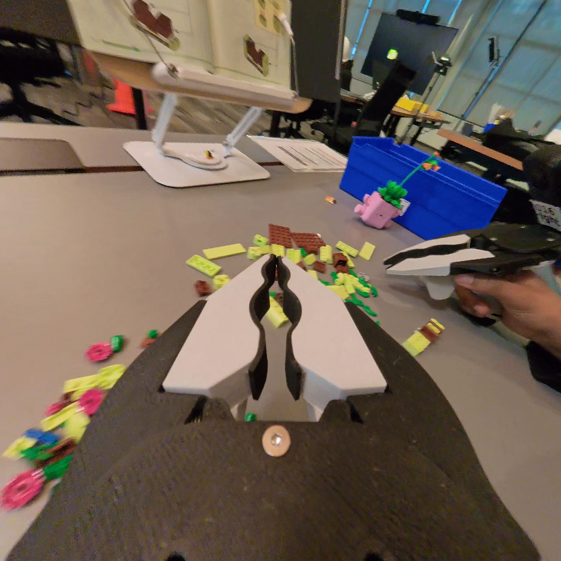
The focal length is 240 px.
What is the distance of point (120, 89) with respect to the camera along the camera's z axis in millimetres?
2295

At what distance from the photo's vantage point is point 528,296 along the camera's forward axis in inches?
9.95

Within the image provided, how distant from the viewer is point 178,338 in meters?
0.079

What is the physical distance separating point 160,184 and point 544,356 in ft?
1.828

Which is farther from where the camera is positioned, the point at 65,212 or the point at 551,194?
the point at 65,212

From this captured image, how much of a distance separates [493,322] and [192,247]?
394mm

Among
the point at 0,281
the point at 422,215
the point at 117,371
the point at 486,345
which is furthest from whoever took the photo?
the point at 422,215

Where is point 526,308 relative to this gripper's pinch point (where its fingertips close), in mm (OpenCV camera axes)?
(268, 45, 103)

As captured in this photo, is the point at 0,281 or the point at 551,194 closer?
the point at 0,281

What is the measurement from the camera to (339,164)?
67.9 cm

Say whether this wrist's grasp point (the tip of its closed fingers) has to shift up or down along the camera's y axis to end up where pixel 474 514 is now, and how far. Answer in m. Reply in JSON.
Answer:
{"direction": "down", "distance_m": 0.055}

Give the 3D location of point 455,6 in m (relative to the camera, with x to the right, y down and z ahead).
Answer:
(3.563, -5.590, 4.803)

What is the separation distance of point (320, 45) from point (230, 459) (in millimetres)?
550

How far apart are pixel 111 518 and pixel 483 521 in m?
0.063

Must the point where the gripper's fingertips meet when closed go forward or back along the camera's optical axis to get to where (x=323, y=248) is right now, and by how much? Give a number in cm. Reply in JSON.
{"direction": "forward", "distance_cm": 18.6}

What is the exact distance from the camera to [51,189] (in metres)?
0.284

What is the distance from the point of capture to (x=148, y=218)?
11.58 inches

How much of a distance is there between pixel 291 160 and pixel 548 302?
0.541m

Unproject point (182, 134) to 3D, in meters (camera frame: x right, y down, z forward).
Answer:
(-0.217, -0.323, 0.520)

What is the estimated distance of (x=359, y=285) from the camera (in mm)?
304

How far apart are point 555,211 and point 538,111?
24.831 feet

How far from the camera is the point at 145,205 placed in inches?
12.24

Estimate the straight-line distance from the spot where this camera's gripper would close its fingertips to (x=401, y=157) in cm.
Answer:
62.0

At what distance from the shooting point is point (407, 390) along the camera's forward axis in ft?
0.211

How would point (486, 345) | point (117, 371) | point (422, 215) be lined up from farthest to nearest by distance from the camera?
point (422, 215)
point (486, 345)
point (117, 371)

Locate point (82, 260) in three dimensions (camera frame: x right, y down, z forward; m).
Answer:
(-0.190, -0.019, 0.226)

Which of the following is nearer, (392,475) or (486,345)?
(392,475)
